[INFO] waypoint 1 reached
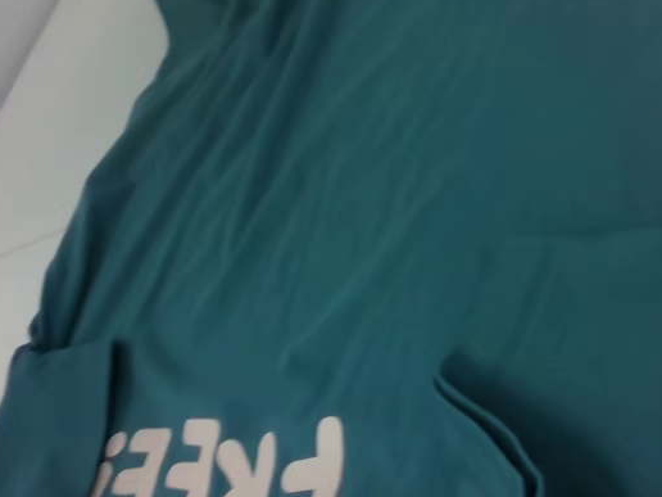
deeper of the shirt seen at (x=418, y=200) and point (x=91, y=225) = point (x=91, y=225)
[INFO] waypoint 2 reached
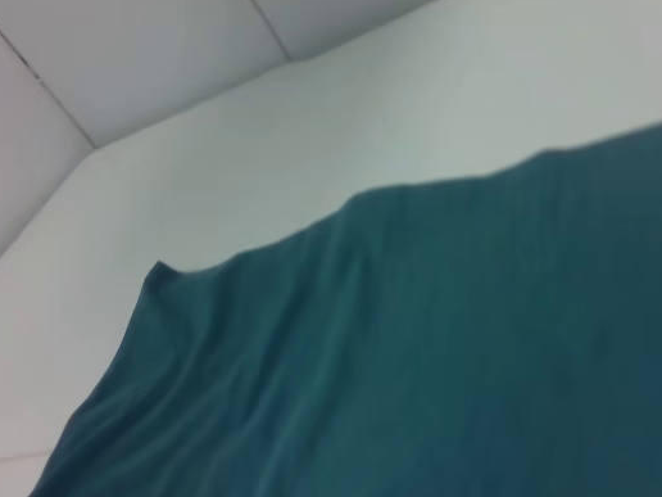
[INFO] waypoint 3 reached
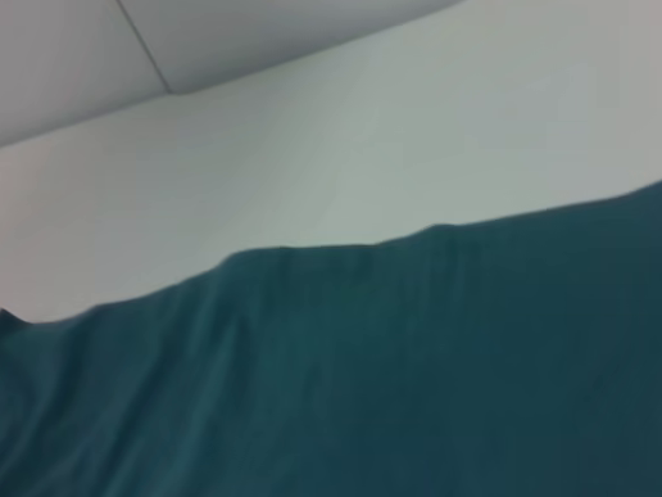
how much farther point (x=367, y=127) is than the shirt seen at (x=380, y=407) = 26.2 centimeters
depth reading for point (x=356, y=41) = 82.0 centimeters
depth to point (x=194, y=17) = 85.6 centimeters
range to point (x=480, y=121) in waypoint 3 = 59.2 centimeters
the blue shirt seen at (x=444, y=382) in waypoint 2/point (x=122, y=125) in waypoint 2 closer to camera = the blue shirt seen at (x=444, y=382) in waypoint 2
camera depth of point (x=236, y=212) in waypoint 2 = 73.6 centimeters
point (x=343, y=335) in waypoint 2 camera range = 49.7 centimeters
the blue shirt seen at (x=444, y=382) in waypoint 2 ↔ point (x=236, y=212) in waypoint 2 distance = 36.9 centimeters
